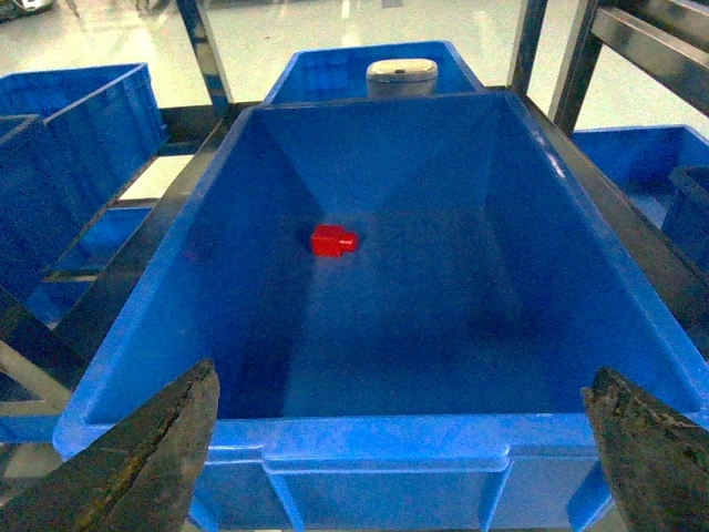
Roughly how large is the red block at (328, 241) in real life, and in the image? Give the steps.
Real size ≈ 6.4 cm
Endpoints: (310, 241), (358, 241)
Apparent size = 358 - 310 = 48 px
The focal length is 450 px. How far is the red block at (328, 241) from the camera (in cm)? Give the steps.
Distance = focal length · real size / apparent size = 450 · 6.4 / 48 = 60.0 cm
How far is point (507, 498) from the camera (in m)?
0.263
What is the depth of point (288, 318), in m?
0.525
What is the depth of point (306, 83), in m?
0.938
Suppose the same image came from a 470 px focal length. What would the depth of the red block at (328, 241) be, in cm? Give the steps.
Distance = focal length · real size / apparent size = 470 · 6.4 / 48 = 62.7 cm
